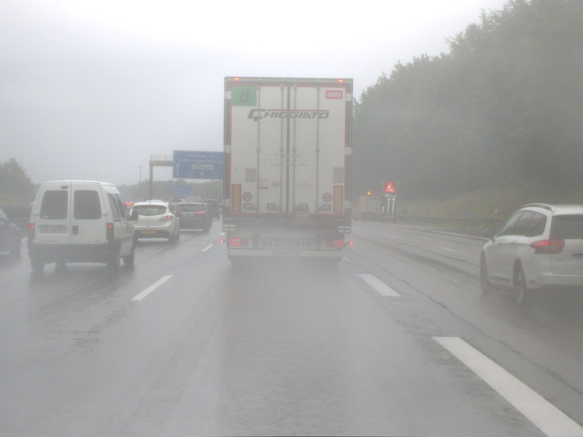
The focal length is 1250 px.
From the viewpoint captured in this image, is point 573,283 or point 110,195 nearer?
point 573,283

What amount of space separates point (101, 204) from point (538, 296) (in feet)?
37.1

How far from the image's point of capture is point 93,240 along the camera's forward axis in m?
24.9

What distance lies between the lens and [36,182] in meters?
24.9

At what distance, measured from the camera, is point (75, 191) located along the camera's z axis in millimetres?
24861

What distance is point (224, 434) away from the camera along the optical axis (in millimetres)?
24669

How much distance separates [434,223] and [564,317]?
29.6 ft

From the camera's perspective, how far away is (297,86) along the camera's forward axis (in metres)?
24.9

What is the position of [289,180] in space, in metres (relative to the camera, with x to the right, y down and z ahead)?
(-0.03, -0.75, 24.92)

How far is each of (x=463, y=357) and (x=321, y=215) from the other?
12846 mm

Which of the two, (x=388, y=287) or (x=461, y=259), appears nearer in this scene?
(x=388, y=287)

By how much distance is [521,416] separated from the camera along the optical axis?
29.3ft

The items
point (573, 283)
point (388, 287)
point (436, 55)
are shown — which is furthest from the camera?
point (436, 55)

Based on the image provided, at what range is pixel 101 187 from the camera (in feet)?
81.9

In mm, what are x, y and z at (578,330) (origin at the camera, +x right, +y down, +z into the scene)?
(3626, 1413, 15774)

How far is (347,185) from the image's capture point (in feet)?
82.0

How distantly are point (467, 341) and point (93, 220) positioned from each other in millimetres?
12724

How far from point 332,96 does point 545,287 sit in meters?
9.59

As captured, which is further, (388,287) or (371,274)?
(371,274)

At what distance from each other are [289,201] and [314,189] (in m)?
0.54

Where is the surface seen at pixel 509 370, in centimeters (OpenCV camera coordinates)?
(197, 137, 1123)

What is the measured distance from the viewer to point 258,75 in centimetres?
2483

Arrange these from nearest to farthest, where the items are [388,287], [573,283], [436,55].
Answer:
[573,283] → [388,287] → [436,55]
